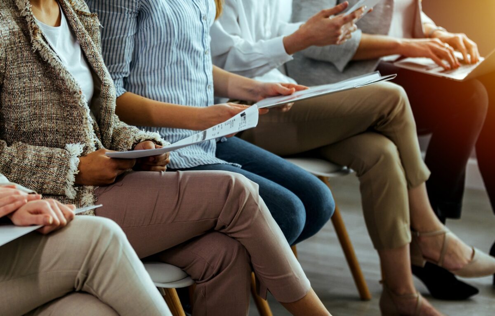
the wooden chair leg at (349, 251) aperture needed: 0.03 m
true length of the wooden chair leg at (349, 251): 0.36 m
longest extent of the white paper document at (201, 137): 0.29 m
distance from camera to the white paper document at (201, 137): 1.56 m
